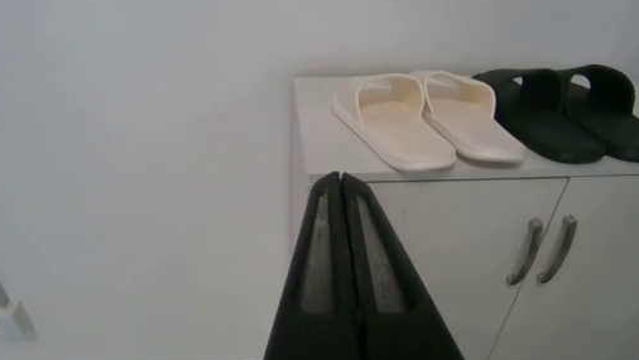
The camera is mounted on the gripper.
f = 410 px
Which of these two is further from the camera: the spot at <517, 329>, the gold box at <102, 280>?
No gold box in view, so I can't say.
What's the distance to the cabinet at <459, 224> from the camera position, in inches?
14.5 in
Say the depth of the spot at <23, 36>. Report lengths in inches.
18.3 in
